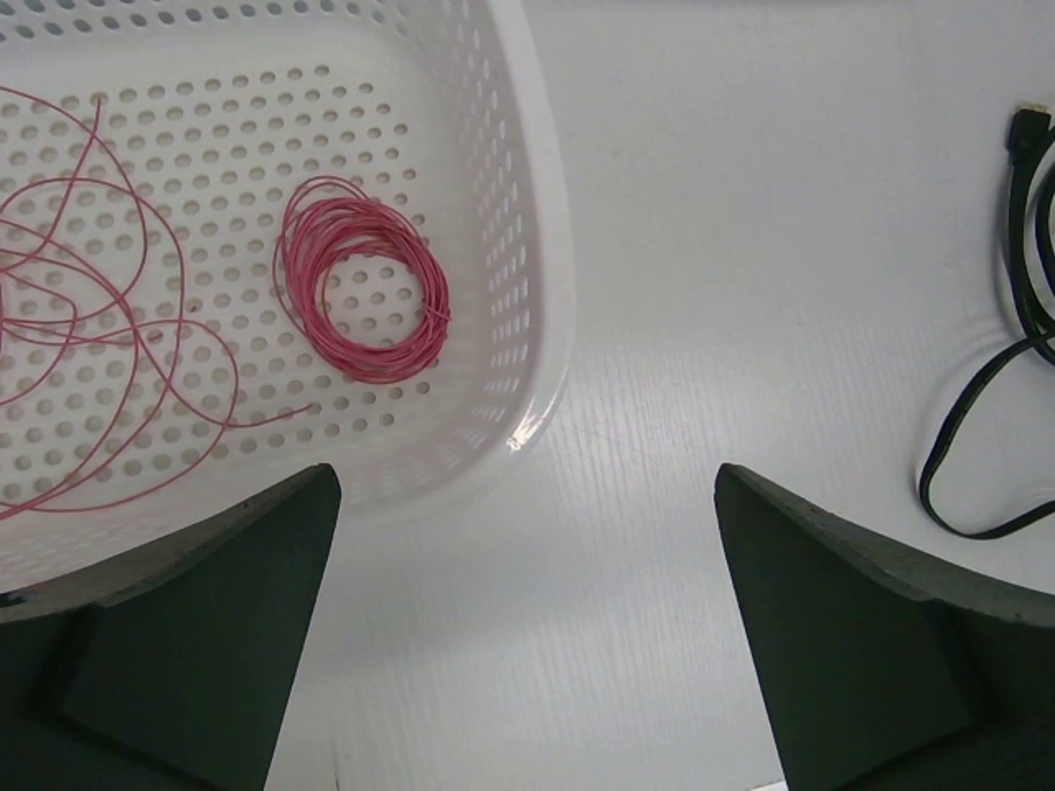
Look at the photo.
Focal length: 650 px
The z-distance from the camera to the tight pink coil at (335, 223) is 27.9 cm.
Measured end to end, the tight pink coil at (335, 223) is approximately 9.3 cm.
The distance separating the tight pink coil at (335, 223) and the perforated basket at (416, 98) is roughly 7.0 cm.
